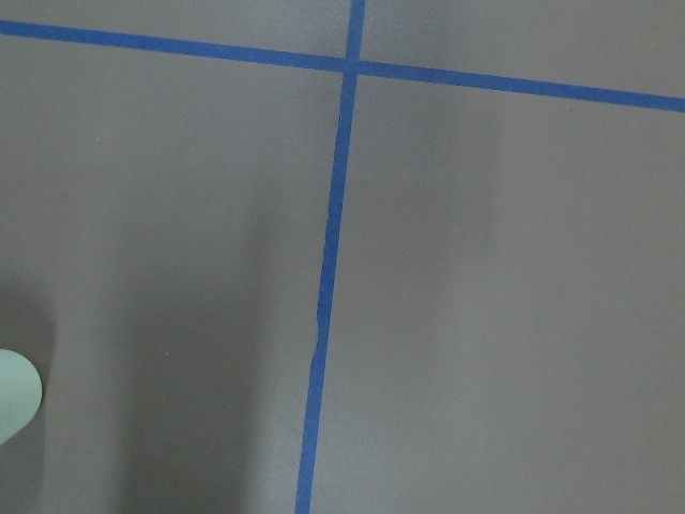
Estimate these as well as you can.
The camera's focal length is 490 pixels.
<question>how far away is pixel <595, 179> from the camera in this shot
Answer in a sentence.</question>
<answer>Pixel <595, 179> appears at a camera distance of 354 mm.</answer>
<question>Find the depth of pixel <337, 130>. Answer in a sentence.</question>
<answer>The camera sees pixel <337, 130> at a depth of 348 mm.</answer>
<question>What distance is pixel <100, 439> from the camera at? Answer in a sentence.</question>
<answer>Seen from the camera, pixel <100, 439> lies at a depth of 334 mm.</answer>
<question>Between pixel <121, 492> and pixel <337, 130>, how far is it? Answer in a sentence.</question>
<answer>The estimated distance from pixel <121, 492> to pixel <337, 130> is 289 mm.</answer>
